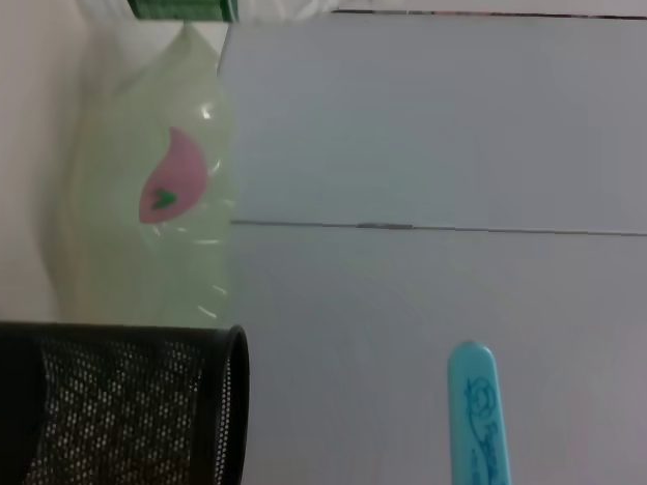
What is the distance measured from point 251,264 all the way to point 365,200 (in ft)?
0.418

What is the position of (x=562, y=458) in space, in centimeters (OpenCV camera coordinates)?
(15.4, 14.0, 40.7)

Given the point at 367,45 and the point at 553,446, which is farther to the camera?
the point at 367,45

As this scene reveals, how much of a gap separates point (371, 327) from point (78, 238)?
22.9 cm

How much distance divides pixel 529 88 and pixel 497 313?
0.331 meters

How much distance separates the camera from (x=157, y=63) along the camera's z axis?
0.360 metres

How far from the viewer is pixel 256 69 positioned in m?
0.740

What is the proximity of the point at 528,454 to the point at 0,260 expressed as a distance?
1.082 ft

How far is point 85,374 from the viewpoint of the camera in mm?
237

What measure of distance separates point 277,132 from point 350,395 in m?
0.316

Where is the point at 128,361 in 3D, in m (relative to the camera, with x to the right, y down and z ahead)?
(-0.074, 0.045, 0.239)

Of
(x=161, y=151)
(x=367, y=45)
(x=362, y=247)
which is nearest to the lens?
(x=161, y=151)

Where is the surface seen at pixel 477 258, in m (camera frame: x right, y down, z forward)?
(0.129, 0.014, 0.527)

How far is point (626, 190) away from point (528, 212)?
101mm

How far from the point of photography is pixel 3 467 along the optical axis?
0.232m

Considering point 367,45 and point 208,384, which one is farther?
point 367,45

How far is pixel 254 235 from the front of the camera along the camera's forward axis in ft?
1.793

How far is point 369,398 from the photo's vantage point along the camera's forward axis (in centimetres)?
43.6

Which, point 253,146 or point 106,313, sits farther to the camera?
point 253,146

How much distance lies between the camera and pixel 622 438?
1.368 feet

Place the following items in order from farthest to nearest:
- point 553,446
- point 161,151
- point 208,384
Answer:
1. point 553,446
2. point 161,151
3. point 208,384

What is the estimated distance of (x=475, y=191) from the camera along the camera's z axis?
1.927ft

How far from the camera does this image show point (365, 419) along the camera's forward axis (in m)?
0.425
